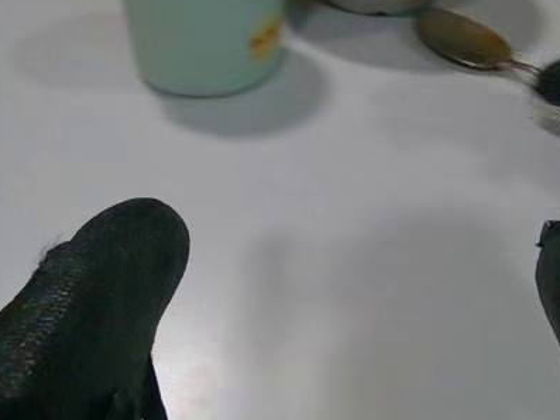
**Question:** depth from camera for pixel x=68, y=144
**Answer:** About 277 millimetres.

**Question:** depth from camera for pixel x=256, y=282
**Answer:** About 217 millimetres.

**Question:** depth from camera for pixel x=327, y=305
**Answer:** About 209 millimetres.

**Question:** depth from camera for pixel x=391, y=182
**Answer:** About 252 millimetres.

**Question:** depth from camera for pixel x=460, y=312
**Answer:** About 205 millimetres.

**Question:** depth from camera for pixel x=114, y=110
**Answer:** About 294 millimetres.

